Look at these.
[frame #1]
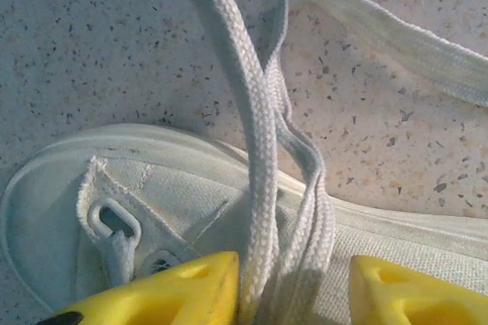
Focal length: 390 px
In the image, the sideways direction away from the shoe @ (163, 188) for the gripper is right.
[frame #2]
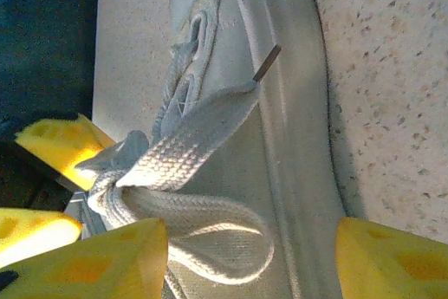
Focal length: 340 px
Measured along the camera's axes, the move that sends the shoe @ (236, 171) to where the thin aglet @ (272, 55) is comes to 0.015 metres to the right, 0.046 metres up and 0.015 metres forward.
